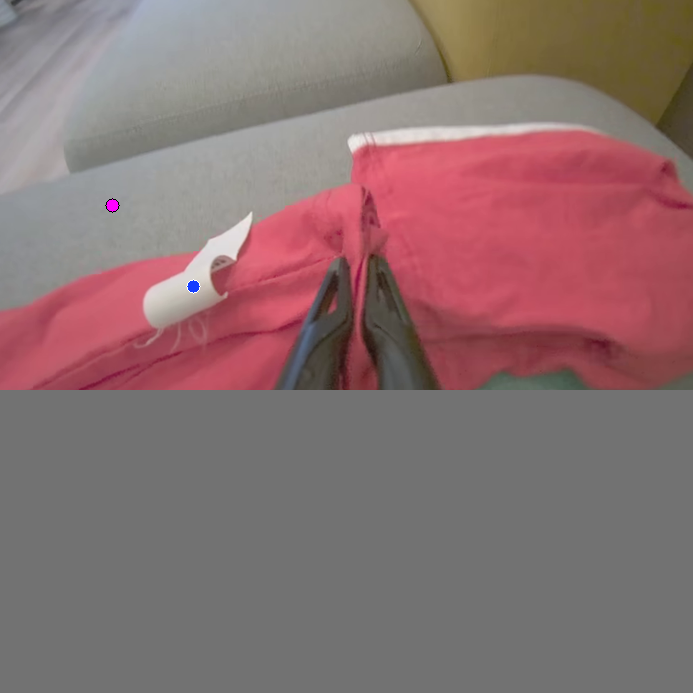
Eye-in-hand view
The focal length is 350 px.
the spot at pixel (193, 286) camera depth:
148 mm.
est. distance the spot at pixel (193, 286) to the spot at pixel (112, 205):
187 mm.
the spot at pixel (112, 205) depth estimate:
286 mm.
